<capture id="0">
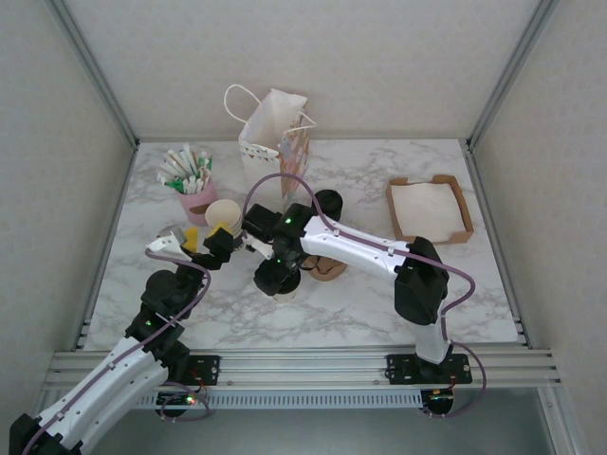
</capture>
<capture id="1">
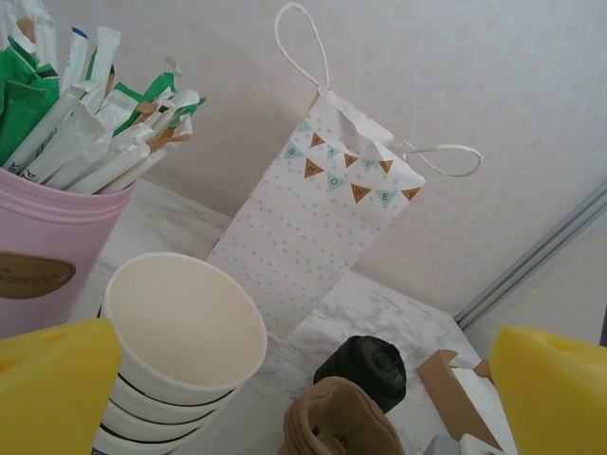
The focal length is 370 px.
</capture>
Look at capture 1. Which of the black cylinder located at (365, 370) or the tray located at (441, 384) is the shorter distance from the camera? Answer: The black cylinder.
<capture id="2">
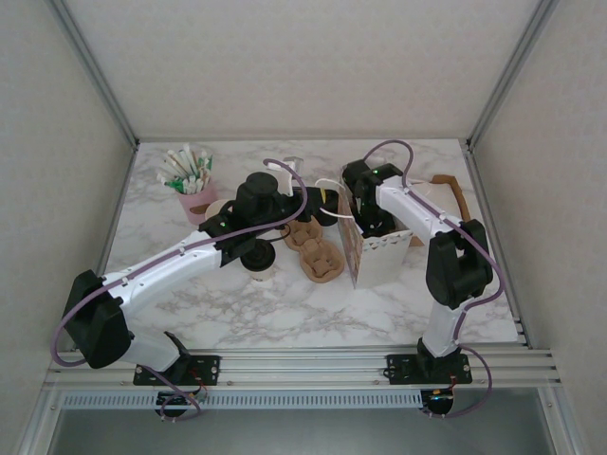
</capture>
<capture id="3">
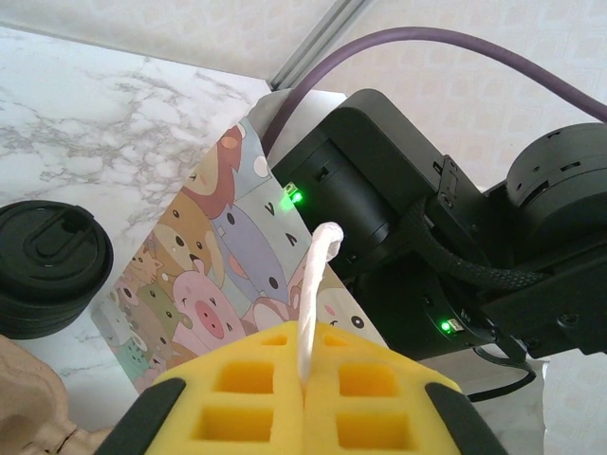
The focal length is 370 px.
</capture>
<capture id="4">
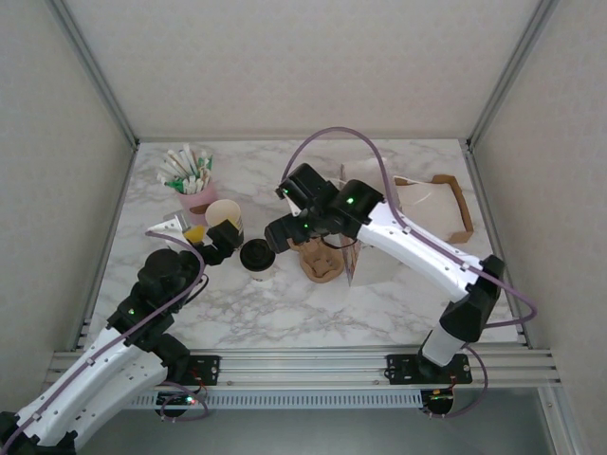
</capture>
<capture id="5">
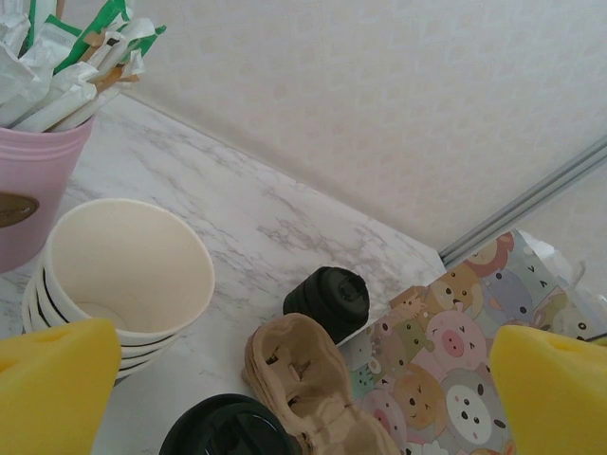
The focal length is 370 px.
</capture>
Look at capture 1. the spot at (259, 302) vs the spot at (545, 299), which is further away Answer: The spot at (545, 299).
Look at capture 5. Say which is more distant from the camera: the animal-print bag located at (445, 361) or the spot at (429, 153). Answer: The spot at (429, 153).
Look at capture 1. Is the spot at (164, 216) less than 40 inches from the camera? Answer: Yes.
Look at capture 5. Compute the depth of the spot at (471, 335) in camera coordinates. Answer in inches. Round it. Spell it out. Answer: Fourteen inches.
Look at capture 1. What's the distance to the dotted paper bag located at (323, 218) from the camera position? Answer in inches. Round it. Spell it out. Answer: Thirteen inches.
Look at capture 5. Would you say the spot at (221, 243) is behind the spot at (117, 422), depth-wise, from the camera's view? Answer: Yes.
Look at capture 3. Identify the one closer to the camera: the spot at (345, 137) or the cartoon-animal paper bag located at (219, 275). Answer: The spot at (345, 137).
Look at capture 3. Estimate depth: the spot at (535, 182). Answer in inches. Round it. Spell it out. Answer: Five inches.
